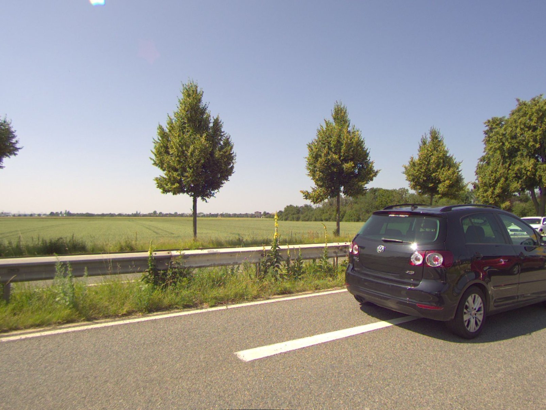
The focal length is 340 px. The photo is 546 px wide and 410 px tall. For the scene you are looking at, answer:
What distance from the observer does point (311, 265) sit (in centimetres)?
718

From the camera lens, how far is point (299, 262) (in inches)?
311

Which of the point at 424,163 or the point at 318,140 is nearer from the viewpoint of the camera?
the point at 318,140

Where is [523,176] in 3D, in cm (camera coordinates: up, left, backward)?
(352, -3196, -4439)

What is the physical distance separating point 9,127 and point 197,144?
943cm

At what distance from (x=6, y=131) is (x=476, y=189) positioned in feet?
155

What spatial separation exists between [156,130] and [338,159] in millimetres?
14196

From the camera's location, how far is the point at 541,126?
43.1m

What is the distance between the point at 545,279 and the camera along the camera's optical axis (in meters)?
5.34

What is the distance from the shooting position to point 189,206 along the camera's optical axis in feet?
70.5

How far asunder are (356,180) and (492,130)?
3115cm

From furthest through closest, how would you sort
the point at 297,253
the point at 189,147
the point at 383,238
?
the point at 189,147 > the point at 297,253 > the point at 383,238

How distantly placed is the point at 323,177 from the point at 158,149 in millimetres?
13158

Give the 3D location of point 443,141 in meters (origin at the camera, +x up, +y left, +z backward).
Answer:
(5.93, -16.58, -33.63)

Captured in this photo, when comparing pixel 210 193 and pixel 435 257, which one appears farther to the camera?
pixel 210 193

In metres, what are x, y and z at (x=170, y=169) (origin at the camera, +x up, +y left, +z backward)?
(2.03, 6.08, -19.65)

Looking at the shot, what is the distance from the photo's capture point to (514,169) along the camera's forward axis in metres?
44.6

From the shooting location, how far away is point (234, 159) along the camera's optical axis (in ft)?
77.4

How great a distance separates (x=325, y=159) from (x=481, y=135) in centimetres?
3702

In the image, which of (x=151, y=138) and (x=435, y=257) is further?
(x=151, y=138)

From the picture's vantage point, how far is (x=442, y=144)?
3382cm

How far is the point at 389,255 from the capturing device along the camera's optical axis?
13.8ft

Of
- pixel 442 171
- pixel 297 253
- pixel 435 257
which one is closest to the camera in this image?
pixel 435 257
